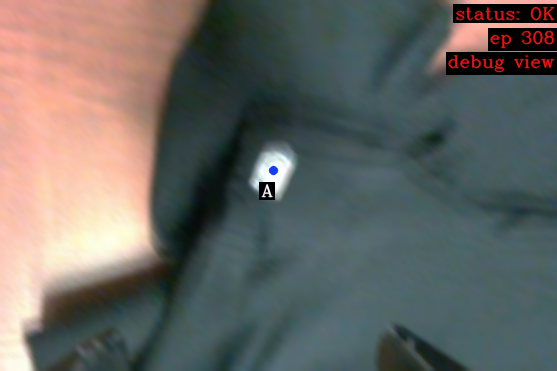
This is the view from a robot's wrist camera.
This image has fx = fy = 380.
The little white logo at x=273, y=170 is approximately 20 mm in width.
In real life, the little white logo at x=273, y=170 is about 37 mm long.
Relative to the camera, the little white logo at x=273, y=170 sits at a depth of 241 mm.
